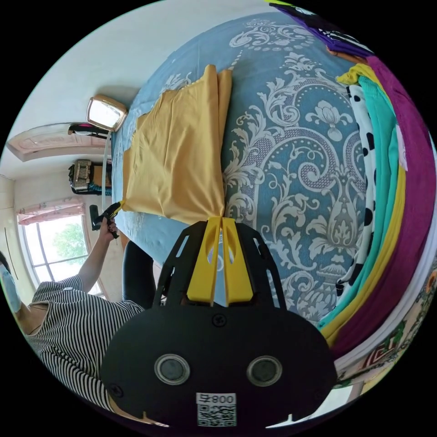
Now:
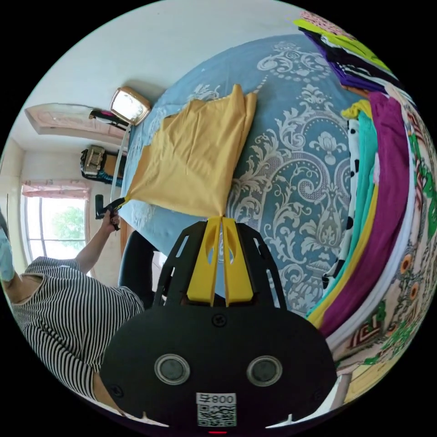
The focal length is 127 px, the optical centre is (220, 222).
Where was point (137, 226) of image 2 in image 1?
[131, 236]
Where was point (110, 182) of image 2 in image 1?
[100, 193]
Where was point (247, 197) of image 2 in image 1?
[236, 193]
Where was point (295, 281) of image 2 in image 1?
[304, 290]
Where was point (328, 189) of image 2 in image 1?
[337, 173]
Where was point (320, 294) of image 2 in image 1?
[334, 301]
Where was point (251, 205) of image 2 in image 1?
[241, 204]
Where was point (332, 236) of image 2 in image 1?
[347, 233]
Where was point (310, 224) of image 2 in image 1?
[319, 220]
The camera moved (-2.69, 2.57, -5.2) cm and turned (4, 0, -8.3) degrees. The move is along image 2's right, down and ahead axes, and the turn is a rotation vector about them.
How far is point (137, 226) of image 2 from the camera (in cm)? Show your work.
Same point in image 1: (131, 236)
Lens distortion: too large to triangulate
Depth by eye: about 75.1 cm
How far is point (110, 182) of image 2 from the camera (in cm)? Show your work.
Same point in image 1: (100, 193)
Lens distortion: too large to triangulate
Depth by eye: about 250.8 cm
